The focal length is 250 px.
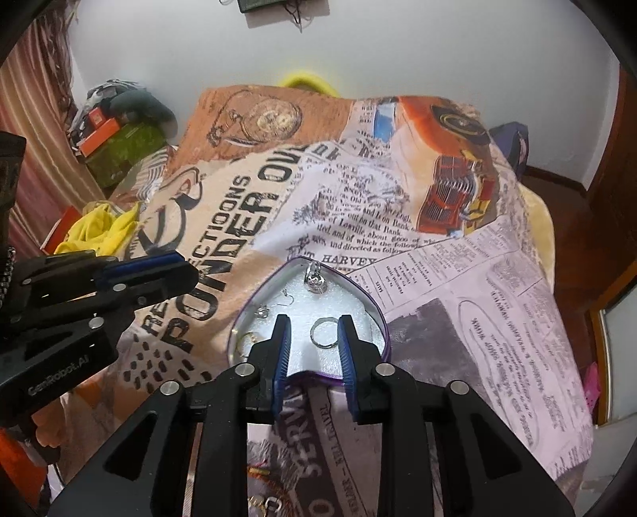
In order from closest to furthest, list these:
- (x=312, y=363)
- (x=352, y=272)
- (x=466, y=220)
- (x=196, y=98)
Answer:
(x=312, y=363)
(x=352, y=272)
(x=466, y=220)
(x=196, y=98)

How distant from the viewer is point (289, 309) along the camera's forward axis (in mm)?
170

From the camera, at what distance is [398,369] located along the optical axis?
3.03 inches

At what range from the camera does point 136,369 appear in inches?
5.94

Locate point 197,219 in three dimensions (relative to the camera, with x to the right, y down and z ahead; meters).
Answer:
(-0.140, -0.047, 0.261)

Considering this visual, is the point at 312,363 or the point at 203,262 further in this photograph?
the point at 203,262

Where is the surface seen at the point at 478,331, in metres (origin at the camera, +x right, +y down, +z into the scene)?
(0.117, 0.052, 0.146)

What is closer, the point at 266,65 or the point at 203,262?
the point at 203,262

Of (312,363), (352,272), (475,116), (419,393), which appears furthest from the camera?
(475,116)

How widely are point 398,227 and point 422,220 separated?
3.2 centimetres

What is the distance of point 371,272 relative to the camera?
198 millimetres

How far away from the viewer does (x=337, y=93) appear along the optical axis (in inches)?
42.04

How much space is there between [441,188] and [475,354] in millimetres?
195

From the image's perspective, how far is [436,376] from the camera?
13.3cm

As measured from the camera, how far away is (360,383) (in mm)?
73

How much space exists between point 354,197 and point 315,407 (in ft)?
0.657

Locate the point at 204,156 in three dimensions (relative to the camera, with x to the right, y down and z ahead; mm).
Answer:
(-229, -209, 430)

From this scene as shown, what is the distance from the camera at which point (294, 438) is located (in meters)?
0.122

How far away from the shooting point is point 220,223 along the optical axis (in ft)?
0.831

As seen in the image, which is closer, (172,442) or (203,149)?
(172,442)

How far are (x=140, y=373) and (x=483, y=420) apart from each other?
8.96 inches

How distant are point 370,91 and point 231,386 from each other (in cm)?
134.6

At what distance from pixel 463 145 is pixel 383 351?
0.450 meters
